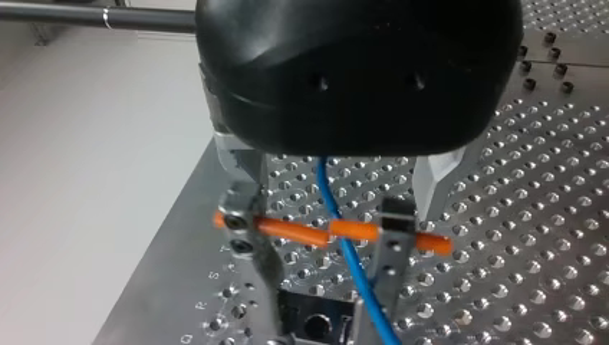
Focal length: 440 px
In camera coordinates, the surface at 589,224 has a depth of 281mm.
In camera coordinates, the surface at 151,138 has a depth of 1507mm.
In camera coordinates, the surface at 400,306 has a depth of 244mm.
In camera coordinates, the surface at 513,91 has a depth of 384mm.
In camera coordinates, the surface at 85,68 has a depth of 1827mm.
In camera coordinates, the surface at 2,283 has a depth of 1150mm.
